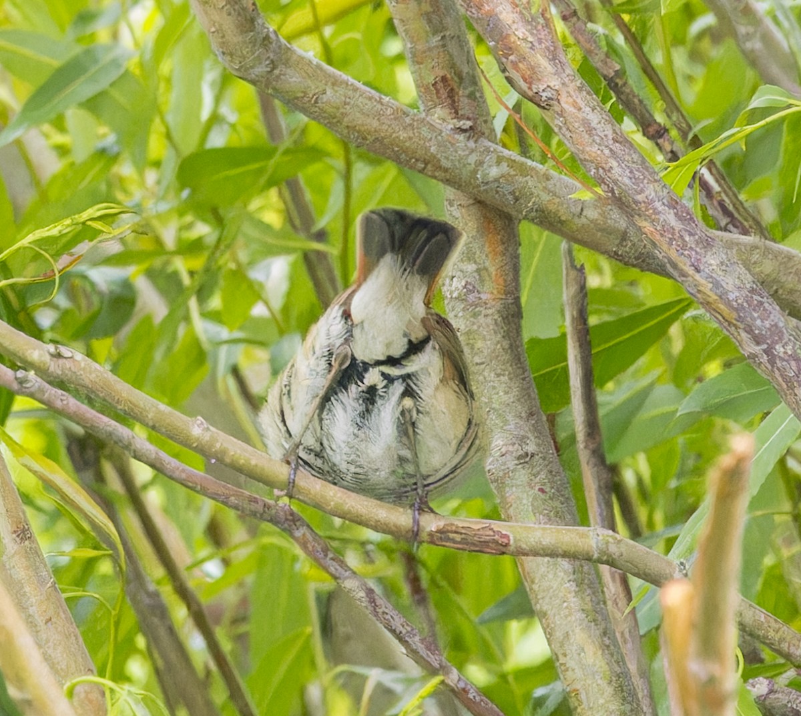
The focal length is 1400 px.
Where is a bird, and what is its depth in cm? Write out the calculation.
Location: (382, 373)
Edges: (360, 493), (408, 212)
Apparent size = sqrt((408 - 360)**2 + (493 - 212)**2) = 285 px
True size ~ 9.6 cm
Depth = focal length * true size / apparent size = 1400 * 9.6 / 285 = 47.2 cm
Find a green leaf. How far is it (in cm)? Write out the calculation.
Location: (605, 349)
Edges: (535, 381), (690, 304)
Apparent size = sqrt((690 - 535)**2 + (381 - 304)**2) = 173 px
True size ~ 6.0 cm
Depth = focal length * true size / apparent size = 1400 * 6.0 / 173 = 48.6 cm
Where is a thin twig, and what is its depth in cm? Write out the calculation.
Location: (600, 470)
Edges: (565, 246), (641, 710)
Apparent size = sqrt((641 - 565)**2 + (710 - 246)**2) = 470 px
True size ~ 14.4 cm
Depth = focal length * true size / apparent size = 1400 * 14.4 / 470 = 42.9 cm
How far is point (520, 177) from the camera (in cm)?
38.0
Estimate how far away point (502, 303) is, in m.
0.420
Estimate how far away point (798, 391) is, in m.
0.332
